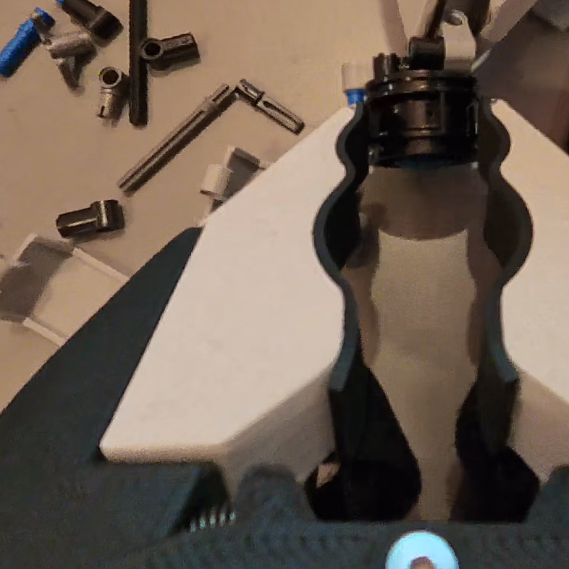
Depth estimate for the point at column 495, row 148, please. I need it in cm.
10.9 centimetres

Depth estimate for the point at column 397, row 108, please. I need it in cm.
13.2 centimetres

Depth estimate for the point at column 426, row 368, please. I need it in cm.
16.6 centimetres

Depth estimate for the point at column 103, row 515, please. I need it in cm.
6.8 centimetres

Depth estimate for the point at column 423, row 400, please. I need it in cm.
16.6 centimetres

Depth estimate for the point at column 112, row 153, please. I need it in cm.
19.0 centimetres

